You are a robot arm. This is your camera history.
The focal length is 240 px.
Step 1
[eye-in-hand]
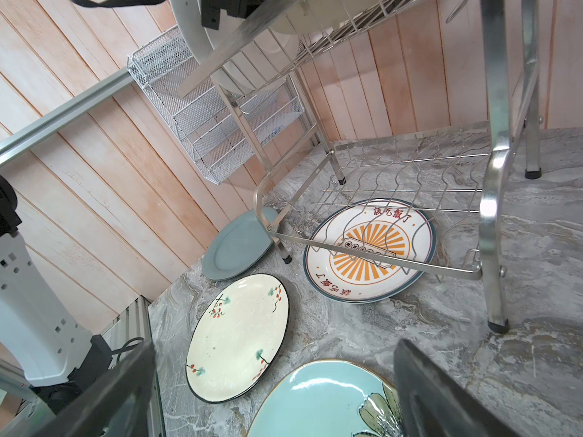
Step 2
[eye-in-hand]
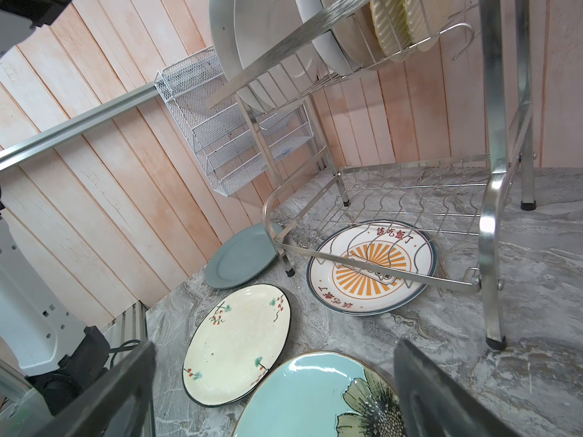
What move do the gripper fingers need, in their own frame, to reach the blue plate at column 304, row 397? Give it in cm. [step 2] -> The displacement from the fingertips to the blue plate at column 304, row 397 in the end-effector frame is 3.2 cm to the right, 22.0 cm down and 10.6 cm forward.
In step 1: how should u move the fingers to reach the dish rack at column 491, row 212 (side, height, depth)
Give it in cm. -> In the end effector's own frame, reaching the dish rack at column 491, row 212 takes a move of 17.0 cm to the right, 0.3 cm up and 11.3 cm forward.
